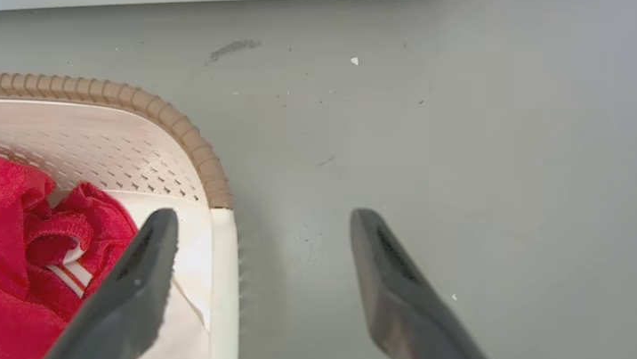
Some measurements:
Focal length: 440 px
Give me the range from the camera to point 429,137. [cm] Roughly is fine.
36 cm
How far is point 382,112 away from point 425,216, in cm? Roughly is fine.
9 cm
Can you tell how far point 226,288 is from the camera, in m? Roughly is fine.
0.19 m
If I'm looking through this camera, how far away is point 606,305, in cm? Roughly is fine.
33 cm
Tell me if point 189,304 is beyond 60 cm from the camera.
no
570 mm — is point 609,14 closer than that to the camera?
yes
